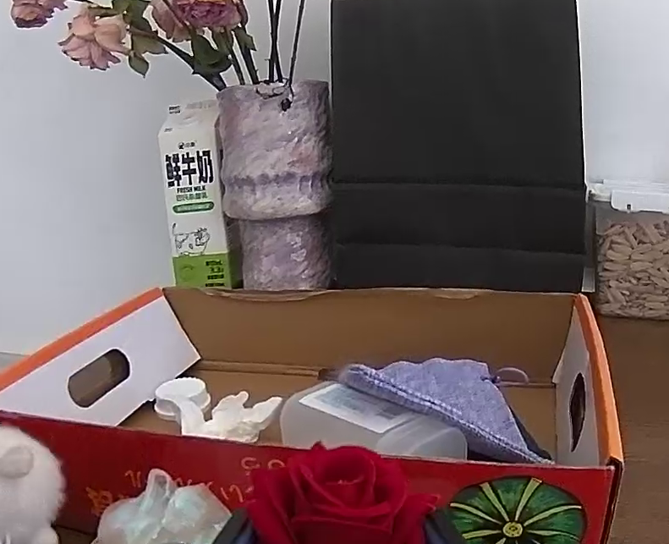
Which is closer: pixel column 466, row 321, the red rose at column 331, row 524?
red rose at column 331, row 524

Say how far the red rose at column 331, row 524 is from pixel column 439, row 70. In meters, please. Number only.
0.541

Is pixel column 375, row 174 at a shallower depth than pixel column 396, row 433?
Nope

